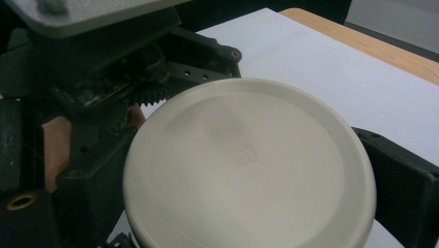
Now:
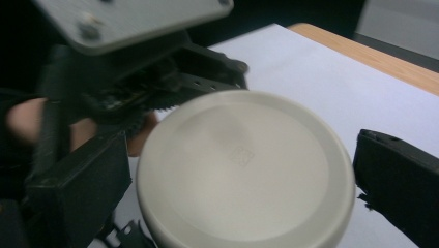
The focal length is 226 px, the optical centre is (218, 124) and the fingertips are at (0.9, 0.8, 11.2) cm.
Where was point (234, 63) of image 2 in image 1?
[226, 50]
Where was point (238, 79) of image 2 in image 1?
[231, 67]
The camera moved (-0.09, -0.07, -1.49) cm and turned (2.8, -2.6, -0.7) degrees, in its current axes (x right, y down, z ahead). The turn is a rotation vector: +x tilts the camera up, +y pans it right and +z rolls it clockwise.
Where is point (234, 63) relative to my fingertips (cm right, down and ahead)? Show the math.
In image 1: (226, 50)
Lens distortion: small
Corrected for the turn = (226, 50) rotated by (-2.8, 2.6, 0.7) degrees = (237, 62)
Disparity in x = 237 − 234 = 3 px, too small to triangulate
Depth by eye ≈ 14.5 cm
Right of the camera = (x − centre x) × depth ÷ focal length = (234 − 218) × 14.5 ÷ 226 = 1.0 cm
Down from the camera = (y − centre y) × depth ÷ focal length = (63 − 124) × 14.5 ÷ 226 = -3.9 cm
Offset = (right, down, depth) − fingertips = (1.0, -3.9, 14.5) − (0.9, 0.8, 11.2) = (0.1, -4.7, 3.3) cm
Between the fingers? no
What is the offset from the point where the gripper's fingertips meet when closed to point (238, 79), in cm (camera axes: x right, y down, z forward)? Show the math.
In image 1: (231, 67)
Lens distortion: small
Corrected for the turn = (231, 67) rotated by (-2.8, 2.6, 0.7) degrees = (242, 79)
Disparity in x = 242 − 238 = 4 px, too small to triangulate
Depth by eye ≈ 14.4 cm
Right of the camera = (x − centre x) × depth ÷ focal length = (238 − 218) × 14.4 ÷ 226 = 1.3 cm
Down from the camera = (y − centre y) × depth ÷ focal length = (79 − 124) × 14.4 ÷ 226 = -2.9 cm
Offset = (right, down, depth) − fingertips = (1.3, -2.9, 14.4) − (0.9, 0.8, 11.2) = (0.4, -3.7, 3.2) cm
Between the fingers? no
